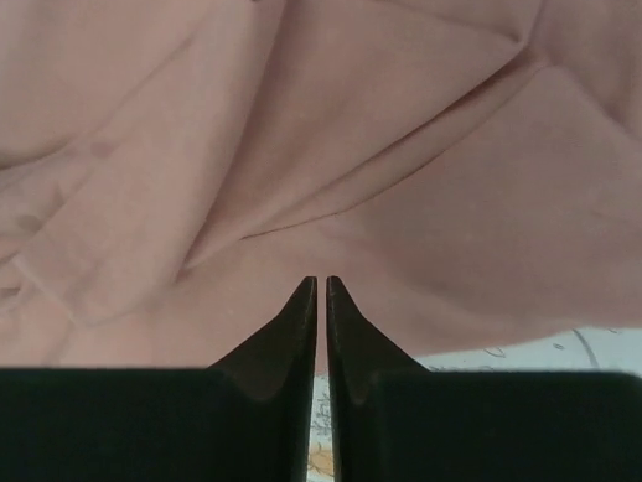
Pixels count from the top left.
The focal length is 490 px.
Which has the lower depth value, the surface at (136, 81) or the surface at (228, 55)?
The surface at (228, 55).
Please determine whether the surface at (76, 399) is closer to the camera than the surface at (32, 260). (yes/no)
Yes.
camera to the surface at (293, 21) distance pls
~16.8 centimetres.
Depth reading at the surface at (360, 212)?
~19.1 centimetres.
Let me know the depth of the surface at (122, 112).
~20.4 centimetres.
How far would I have to move to get from the surface at (32, 260) to the surface at (360, 212) in a straight line?
~15.3 centimetres.
Based on this photo, what's the distance between the surface at (122, 112) and the surface at (136, 81)?
~1.5 centimetres.
